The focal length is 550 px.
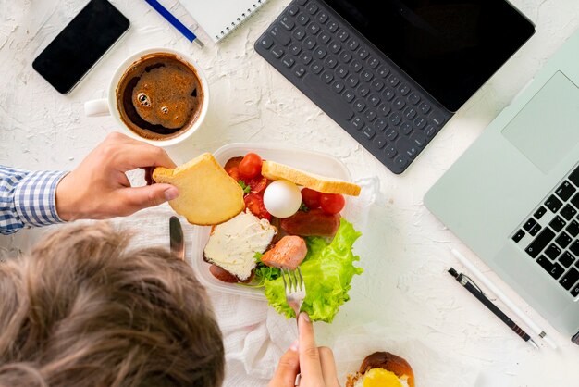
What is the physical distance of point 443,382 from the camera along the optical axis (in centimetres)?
81

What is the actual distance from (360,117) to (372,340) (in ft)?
1.07

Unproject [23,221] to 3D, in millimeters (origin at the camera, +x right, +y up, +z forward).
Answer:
(-360, -38, 749)

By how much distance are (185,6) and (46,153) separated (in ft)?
0.98

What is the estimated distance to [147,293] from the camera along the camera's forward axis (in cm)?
53

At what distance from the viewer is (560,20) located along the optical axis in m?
0.80

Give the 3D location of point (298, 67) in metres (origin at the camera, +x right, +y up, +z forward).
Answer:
(0.01, 0.18, 0.80)

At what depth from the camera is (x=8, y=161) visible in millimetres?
826

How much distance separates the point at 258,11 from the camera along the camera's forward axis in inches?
32.0

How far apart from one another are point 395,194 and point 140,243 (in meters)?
0.38

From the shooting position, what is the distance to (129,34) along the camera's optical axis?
0.81 m

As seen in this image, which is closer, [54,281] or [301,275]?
[54,281]

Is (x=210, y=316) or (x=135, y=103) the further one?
(x=135, y=103)

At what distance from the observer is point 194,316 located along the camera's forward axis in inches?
21.5

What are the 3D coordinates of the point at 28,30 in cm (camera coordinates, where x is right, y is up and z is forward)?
(-39, 24, 81)

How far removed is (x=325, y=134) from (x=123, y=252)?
0.37 metres

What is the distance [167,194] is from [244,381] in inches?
12.9

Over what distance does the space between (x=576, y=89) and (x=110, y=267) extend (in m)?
0.63

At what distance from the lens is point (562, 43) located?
797 millimetres

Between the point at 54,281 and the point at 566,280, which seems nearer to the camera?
the point at 54,281

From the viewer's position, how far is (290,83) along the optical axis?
0.81 m
